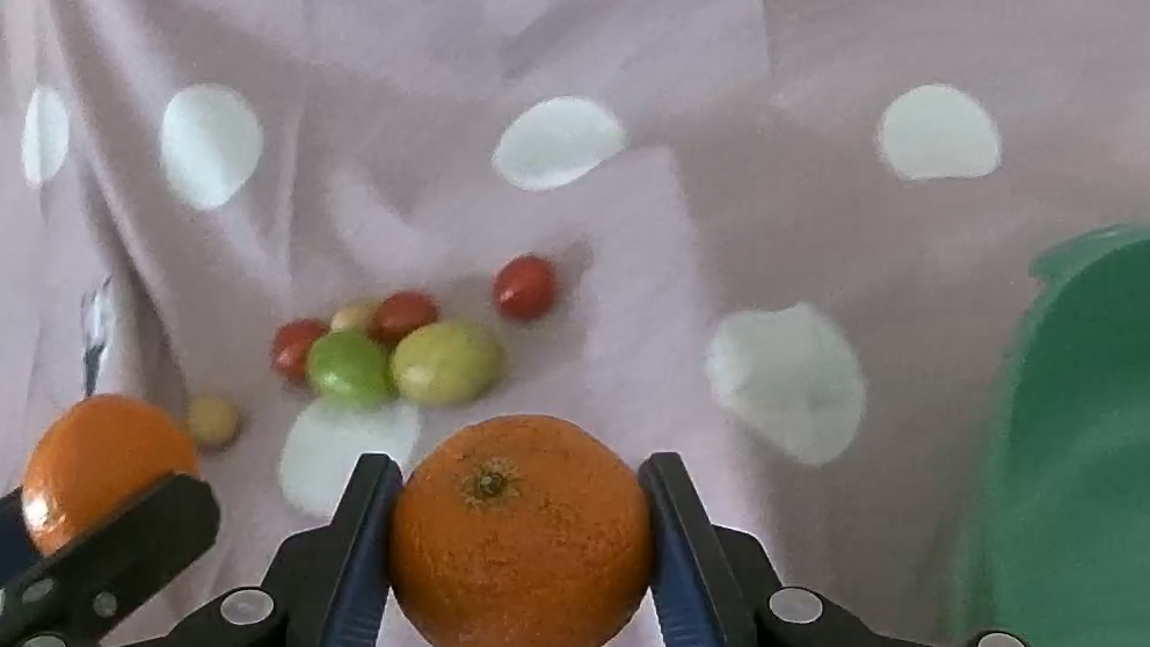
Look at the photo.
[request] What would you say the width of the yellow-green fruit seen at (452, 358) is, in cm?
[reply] 4.6cm
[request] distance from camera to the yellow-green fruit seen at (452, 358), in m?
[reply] 0.281m
